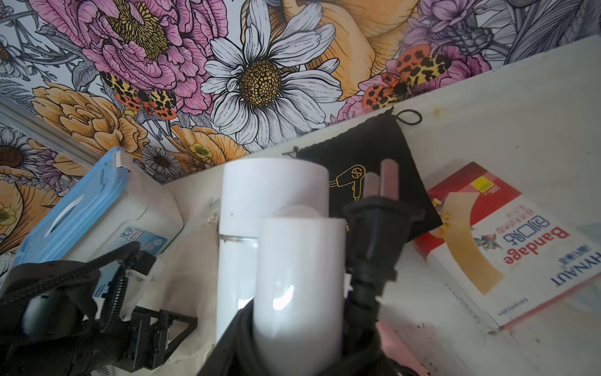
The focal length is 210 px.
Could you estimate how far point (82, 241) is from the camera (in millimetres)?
404

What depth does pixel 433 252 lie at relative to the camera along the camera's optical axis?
223mm

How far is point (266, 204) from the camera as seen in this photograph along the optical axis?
8.5 centimetres

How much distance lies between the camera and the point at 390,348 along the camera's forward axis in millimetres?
210

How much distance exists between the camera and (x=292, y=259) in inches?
2.66

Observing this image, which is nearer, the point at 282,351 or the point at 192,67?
the point at 282,351

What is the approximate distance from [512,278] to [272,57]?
44.5cm

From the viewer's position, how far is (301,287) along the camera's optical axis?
6.7 cm

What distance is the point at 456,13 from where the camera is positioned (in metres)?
0.32

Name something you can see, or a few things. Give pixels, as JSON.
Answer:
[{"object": "loose black plug", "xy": [373, 235]}]

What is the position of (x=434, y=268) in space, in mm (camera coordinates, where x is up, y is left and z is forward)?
(-73, -153, 230)

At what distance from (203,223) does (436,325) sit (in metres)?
0.47

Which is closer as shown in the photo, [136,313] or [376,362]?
[376,362]

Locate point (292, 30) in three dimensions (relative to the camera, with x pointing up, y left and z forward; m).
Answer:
(0.265, 0.004, 0.360)

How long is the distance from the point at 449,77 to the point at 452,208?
0.978 feet

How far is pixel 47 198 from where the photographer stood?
59.0cm

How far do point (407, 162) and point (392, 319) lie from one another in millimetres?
185

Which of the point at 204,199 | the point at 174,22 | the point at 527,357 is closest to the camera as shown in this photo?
the point at 527,357
